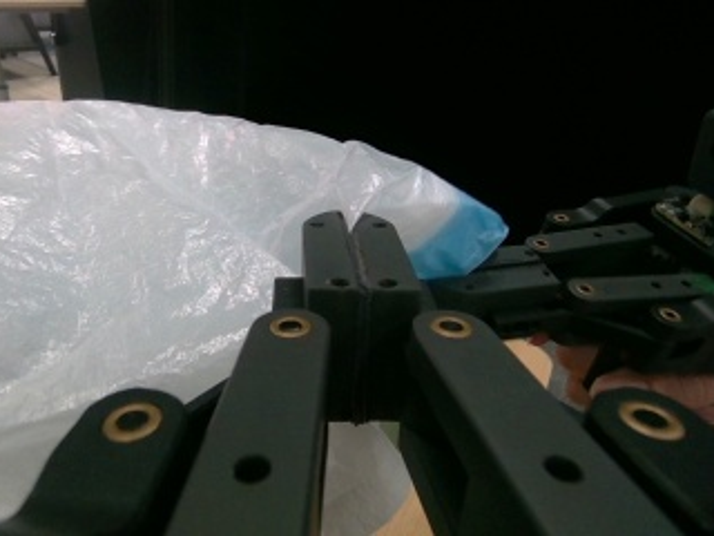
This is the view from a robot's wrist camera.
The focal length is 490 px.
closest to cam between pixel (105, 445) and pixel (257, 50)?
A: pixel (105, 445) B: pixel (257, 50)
A: pixel (105, 445)
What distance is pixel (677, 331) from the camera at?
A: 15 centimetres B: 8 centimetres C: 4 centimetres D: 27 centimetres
A: 15 centimetres
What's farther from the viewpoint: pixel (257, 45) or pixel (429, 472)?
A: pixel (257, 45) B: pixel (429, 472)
A: pixel (257, 45)
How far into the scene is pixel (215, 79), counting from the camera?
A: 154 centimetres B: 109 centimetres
A: 154 centimetres
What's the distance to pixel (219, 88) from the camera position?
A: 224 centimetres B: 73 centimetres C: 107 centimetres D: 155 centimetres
D: 155 centimetres
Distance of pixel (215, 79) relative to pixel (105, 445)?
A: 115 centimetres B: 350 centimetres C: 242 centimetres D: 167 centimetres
D: 167 centimetres
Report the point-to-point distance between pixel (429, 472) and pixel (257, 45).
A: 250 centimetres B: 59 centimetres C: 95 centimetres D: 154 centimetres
D: 154 centimetres
